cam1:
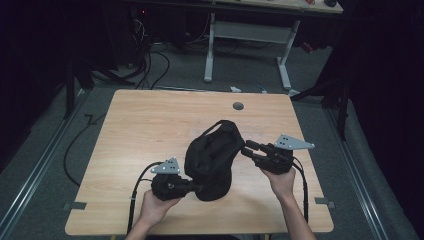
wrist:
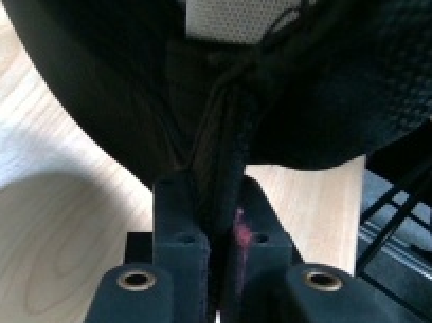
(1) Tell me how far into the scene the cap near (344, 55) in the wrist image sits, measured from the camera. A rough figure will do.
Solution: 7 cm
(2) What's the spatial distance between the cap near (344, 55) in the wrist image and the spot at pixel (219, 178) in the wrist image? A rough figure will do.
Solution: 3 cm
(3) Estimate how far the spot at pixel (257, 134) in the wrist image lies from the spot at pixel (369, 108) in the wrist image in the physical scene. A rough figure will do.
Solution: 2 cm
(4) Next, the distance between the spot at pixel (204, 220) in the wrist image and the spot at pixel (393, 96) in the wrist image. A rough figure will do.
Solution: 4 cm
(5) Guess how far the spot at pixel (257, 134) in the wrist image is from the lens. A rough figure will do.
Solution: 9 cm
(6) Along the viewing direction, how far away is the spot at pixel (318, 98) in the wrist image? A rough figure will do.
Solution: 8 cm
